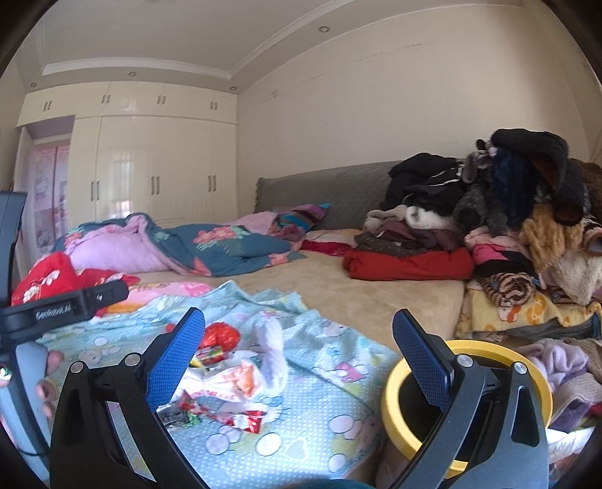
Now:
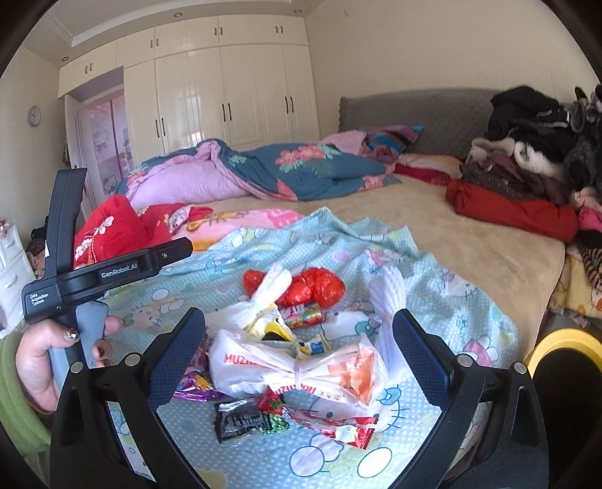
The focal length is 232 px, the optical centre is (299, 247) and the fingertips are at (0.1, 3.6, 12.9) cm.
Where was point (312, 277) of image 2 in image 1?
[215, 328]
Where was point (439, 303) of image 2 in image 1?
[314, 341]
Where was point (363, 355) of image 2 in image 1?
[244, 366]
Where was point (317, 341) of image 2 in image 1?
[219, 367]
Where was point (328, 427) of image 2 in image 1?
[227, 417]
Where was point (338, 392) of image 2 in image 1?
[232, 393]
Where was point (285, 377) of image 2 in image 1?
[194, 383]
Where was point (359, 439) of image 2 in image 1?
[252, 425]
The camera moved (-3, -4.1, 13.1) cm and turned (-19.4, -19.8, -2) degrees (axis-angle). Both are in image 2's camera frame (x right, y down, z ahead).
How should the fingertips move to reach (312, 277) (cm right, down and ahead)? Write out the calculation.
Same point in image 1: (215, 328)
Lens distortion: too large to triangulate
Estimated depth: about 33.4 cm
Right of the camera: about 1.8 cm
Down from the camera: about 4.5 cm
Offset = (right, down, depth) - fingertips = (1.8, 4.5, 33.4) - (0.1, 3.6, 12.9) = (1.7, 0.9, 20.5) cm
If I closed now, would that point be between the fingertips? no
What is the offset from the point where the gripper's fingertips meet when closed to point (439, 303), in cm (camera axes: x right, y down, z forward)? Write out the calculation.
Same point in image 1: (314, 341)
Lens distortion: too large to triangulate
Estimated depth: about 27.3 cm
Right of the camera: about 19.5 cm
Down from the camera: about 7.8 cm
Offset = (right, down, depth) - fingertips = (19.5, 7.8, 27.3) - (0.1, 3.6, 12.9) = (19.4, 4.2, 14.4) cm
If I closed now, would that point be between the fingertips? no
